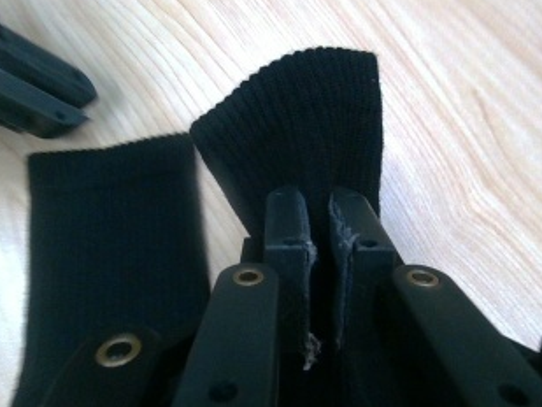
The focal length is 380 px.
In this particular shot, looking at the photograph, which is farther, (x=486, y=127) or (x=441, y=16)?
(x=441, y=16)

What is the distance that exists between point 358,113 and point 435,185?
10.3 cm

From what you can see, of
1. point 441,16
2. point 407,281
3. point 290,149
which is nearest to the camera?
point 407,281

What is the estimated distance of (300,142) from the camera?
96mm

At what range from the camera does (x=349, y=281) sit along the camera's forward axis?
0.248 feet

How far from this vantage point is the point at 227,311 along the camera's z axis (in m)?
0.062

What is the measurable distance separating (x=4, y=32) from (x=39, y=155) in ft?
0.173

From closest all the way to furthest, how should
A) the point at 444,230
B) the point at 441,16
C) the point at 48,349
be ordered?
the point at 48,349 → the point at 444,230 → the point at 441,16

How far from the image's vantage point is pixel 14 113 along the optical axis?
0.486ft

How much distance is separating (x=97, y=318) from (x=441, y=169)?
0.169 metres

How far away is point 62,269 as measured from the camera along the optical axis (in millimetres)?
160

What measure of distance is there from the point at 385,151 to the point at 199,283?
0.108m

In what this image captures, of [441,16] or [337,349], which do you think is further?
[441,16]

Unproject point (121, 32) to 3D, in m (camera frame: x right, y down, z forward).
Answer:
(-0.079, -0.091, 0.202)

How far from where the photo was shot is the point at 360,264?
0.241 ft

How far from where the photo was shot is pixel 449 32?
0.215 m

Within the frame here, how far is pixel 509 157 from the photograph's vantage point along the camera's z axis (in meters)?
0.191

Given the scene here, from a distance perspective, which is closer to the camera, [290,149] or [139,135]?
[290,149]

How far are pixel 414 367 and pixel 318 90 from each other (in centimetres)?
6.7

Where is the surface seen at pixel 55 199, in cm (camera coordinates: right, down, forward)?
(-9.5, -0.2, 16.9)

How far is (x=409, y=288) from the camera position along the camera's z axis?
0.217 ft

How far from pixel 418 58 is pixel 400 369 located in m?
0.188

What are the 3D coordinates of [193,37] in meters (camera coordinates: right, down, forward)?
(-0.041, -0.089, 0.203)
